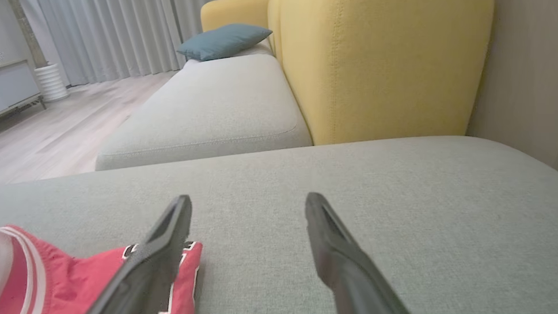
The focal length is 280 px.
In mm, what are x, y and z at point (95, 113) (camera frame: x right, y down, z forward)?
(-1563, -376, 2268)

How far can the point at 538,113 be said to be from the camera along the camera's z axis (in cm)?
50.6

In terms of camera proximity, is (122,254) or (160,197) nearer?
(122,254)

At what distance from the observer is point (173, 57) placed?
3612 millimetres

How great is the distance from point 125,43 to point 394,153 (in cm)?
399.2

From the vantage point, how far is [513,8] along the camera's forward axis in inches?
20.73

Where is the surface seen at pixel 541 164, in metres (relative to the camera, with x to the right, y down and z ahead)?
(0.367, 0.011, 0.431)

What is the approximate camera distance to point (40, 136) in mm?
1917

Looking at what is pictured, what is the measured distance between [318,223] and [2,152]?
2.490 metres

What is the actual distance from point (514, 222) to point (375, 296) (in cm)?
32.6

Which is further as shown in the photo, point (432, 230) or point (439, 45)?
point (439, 45)

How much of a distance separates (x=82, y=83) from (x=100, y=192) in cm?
417.9

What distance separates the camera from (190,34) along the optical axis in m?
3.544

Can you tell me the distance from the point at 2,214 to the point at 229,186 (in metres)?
0.372

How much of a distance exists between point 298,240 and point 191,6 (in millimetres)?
3814

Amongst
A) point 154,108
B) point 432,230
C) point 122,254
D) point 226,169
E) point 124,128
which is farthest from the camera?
point 154,108

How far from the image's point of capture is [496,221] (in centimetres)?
31.0

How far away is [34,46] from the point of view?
2.771 metres

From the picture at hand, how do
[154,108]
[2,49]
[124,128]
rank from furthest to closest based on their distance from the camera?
[2,49], [154,108], [124,128]

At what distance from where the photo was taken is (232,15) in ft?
8.802

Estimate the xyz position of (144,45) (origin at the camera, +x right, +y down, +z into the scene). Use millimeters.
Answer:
(-1719, -1431, 3535)

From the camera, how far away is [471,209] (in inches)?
12.93
